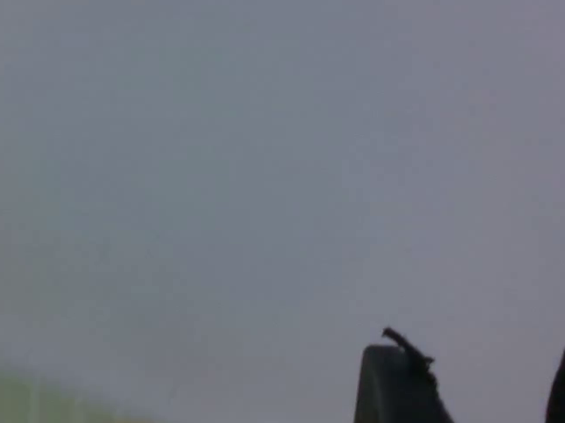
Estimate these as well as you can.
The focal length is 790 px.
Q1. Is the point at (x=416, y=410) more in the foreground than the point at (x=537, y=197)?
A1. Yes

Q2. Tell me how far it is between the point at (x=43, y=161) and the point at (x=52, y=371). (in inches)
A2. About 8.6 inches

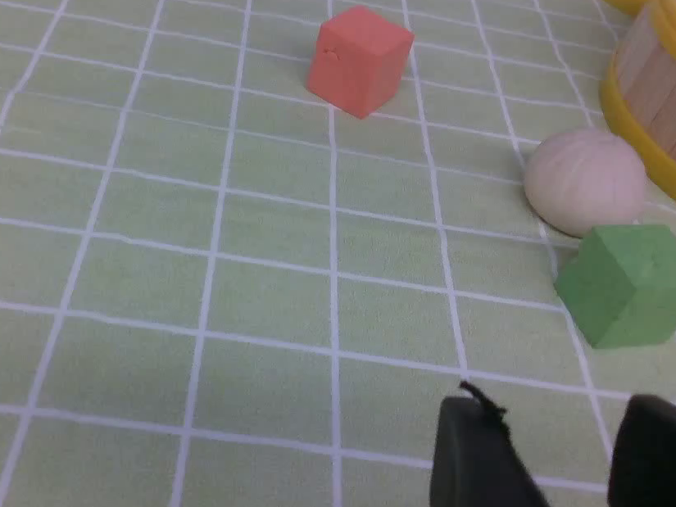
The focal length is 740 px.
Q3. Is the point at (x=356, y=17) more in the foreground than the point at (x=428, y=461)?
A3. No

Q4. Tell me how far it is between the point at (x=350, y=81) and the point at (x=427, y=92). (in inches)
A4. About 2.4 inches

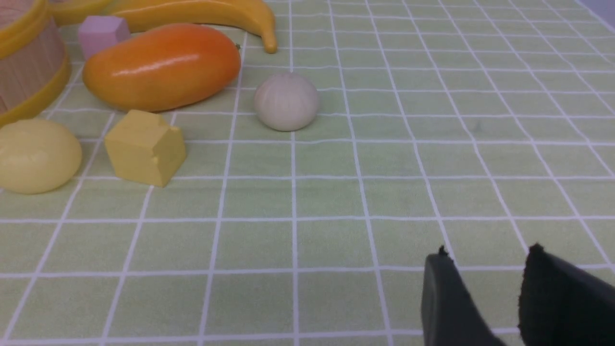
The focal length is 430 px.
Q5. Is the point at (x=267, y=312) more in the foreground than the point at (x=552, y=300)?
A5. No

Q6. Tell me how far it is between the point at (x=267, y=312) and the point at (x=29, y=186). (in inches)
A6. About 6.8 inches

